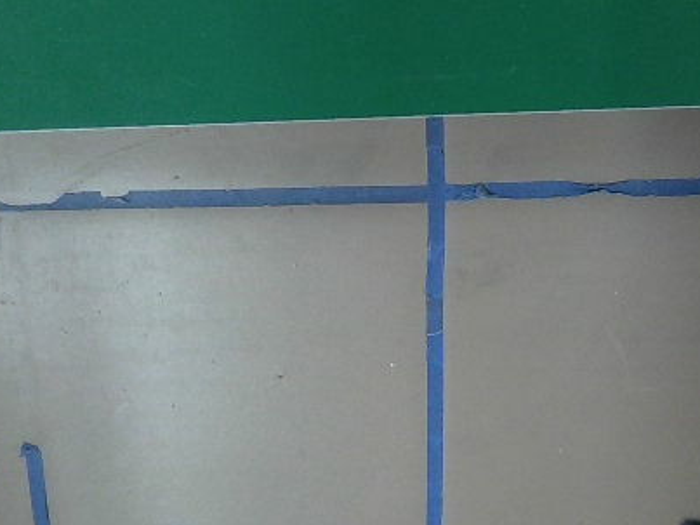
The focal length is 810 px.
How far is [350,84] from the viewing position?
0.37 m

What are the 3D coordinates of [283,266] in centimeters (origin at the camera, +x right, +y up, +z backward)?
(-3.8, -0.2, -46.8)

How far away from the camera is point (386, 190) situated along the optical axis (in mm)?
456

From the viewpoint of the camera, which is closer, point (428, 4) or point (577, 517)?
point (428, 4)

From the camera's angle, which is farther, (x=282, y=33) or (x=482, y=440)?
(x=482, y=440)

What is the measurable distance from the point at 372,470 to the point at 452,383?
0.07 m

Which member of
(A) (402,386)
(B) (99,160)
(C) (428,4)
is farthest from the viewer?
(A) (402,386)

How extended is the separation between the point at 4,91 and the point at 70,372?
184 millimetres

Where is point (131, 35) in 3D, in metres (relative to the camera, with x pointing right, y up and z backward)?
(-0.099, 0.103, -0.366)

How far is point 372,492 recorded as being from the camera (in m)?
0.50

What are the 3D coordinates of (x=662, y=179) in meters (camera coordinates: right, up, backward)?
(0.177, 0.047, -0.453)

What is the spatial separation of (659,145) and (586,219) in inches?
2.26

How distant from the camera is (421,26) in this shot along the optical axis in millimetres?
364

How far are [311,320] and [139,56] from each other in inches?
7.19

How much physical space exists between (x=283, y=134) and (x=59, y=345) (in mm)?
183

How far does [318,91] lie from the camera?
37.0cm

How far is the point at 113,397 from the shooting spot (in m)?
0.49

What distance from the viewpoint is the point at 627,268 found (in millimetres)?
466

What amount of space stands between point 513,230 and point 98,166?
0.24 metres

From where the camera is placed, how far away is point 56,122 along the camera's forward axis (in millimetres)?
375

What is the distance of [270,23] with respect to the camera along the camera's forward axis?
1.197ft

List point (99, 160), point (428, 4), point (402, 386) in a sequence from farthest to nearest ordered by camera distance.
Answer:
1. point (402, 386)
2. point (99, 160)
3. point (428, 4)

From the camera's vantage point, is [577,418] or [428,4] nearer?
[428,4]
